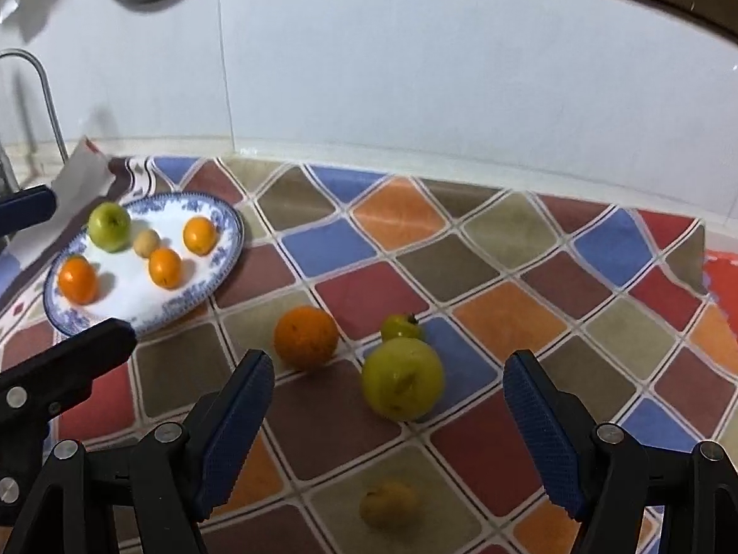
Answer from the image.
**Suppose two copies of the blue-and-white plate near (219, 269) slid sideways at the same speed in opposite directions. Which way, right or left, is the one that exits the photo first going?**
left

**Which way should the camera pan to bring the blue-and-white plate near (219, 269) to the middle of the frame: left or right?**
left

